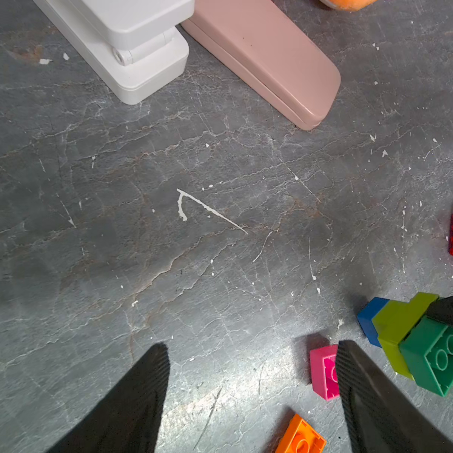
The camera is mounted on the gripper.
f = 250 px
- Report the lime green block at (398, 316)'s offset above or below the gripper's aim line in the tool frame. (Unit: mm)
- down: 86 millimetres
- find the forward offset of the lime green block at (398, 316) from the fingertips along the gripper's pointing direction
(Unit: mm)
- 99 millimetres
